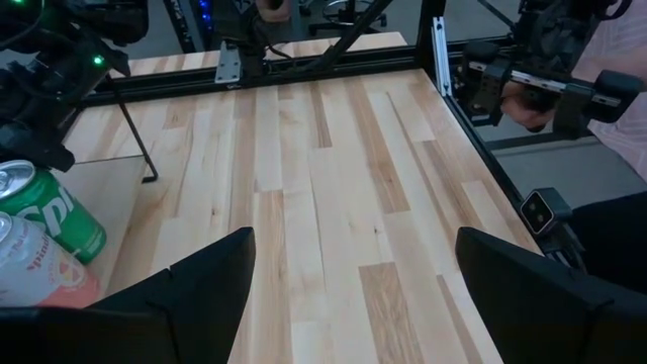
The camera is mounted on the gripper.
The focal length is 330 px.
Centering the tool tip on the drink can located at 45,279 calls for a sideways translation of 25 cm to the left.
The gripper, to aim squarely at the drink can located at 45,279, must move in the image down.
Compared with the jaws, the green can located at 36,200 is off to the left.
The green can located at 36,200 appears at a camera distance of 30 cm.
The range from the camera to the drink can located at 45,279 is 27 cm.
